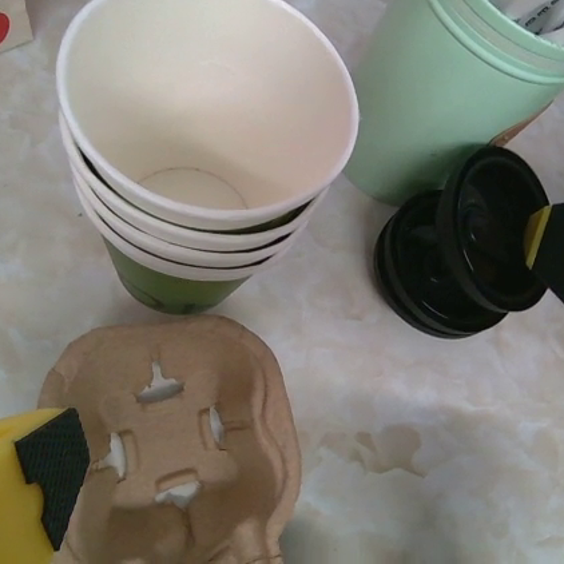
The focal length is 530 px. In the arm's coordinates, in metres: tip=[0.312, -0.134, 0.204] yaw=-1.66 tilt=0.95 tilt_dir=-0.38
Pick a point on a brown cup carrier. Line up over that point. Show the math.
Brown cup carrier: at (167, 445)
Going straight down, the gripper lands at: (193, 469)
Gap right in the picture: about -0.013 m
Gap up in the picture: about 0.011 m
Picture right, in the arm's axes = (cos(yaw), sin(yaw)) = (cos(-1.66), sin(-1.66)) = (-0.089, -0.996)
Picture up, in the arm's axes = (-sin(yaw), cos(yaw)) = (0.996, -0.089)
Move = gap right * picture right + gap up * picture up = -0.013 * (-0.089, -0.996) + 0.011 * (0.996, -0.089) = (0.012, 0.012) m
Target = tip + move = (0.312, -0.134) + (0.012, 0.012) = (0.324, -0.122) m
Distance to move = sqrt(0.012^2 + 0.012^2) = 0.017 m
Lined up already (within 0.02 m)? 0.017 < 0.02, so yes
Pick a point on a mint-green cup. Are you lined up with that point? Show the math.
Mint-green cup: at (455, 83)
Going straight down, the gripper lands at: (193, 469)
Gap right in the picture: about 0.087 m
Gap up in the picture: about 0.172 m
Picture right, in the arm's axes = (cos(yaw), sin(yaw)) = (cos(-1.66), sin(-1.66)) = (-0.089, -0.996)
Picture up, in the arm's axes = (-sin(yaw), cos(yaw)) = (0.996, -0.089)
Move = gap right * picture right + gap up * picture up = 0.087 * (-0.089, -0.996) + 0.172 * (0.996, -0.089) = (0.164, -0.102) m
Target = tip + move = (0.312, -0.134) + (0.164, -0.102) = (0.476, -0.236) m
Distance to move = sqrt(0.164^2 + (-0.102)^2) = 0.193 m
Lined up (within 0.02 m)? 0.193 >= 0.02, so no
